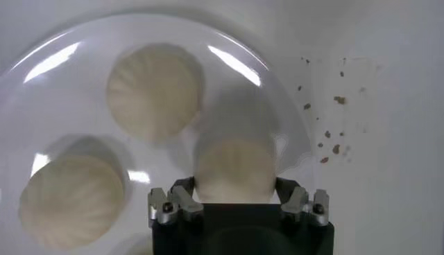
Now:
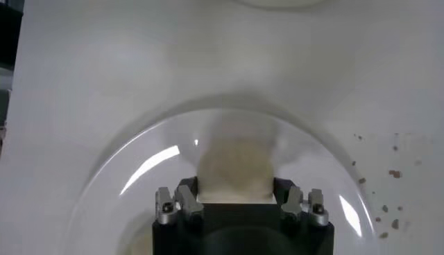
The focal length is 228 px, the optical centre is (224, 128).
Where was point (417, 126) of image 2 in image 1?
[364, 51]
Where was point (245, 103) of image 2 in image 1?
[182, 18]
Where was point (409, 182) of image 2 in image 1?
[353, 109]
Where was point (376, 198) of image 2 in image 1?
[320, 124]
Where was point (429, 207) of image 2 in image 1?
[368, 133]
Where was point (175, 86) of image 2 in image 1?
out of view
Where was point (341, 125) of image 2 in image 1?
[288, 47]
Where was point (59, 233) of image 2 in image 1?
out of view
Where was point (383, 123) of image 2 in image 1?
[332, 47]
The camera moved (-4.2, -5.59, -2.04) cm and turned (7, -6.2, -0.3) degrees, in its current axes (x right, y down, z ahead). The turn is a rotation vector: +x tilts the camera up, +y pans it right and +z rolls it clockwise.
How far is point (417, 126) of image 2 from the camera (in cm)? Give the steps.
Same point in image 1: (364, 51)
Lens distortion: small
Without the rotation = (364, 51) rotated by (-7, 6.2, 0.3) degrees = (395, 77)
Shift in y = 77 - 126 = -49 px
Pixels from centre = 77 - 128 = -51 px
Depth = (focal length * move down - pixels from centre * move ahead) / shift = (228 * (-5.59) - (-51) * (-2.04)) / (-49) = (-1274.52 - 104.04) / (-49) = -1378.56 / (-49) = 28.1 cm
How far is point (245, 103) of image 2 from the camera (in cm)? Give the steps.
Same point in image 1: (182, 18)
Lens distortion: small
Without the rotation = (182, 18) rotated by (-7, 6.2, 0.3) degrees = (209, 52)
Shift in y = 52 - 103 = -51 px
Pixels from centre = 52 - 128 = -76 px
Depth = (focal length * move down - pixels from centre * move ahead) / shift = (228 * (-5.59) - (-76) * (-2.04)) / (-51) = (-1274.52 - 155.04) / (-51) = -1429.56 / (-51) = 28.0 cm
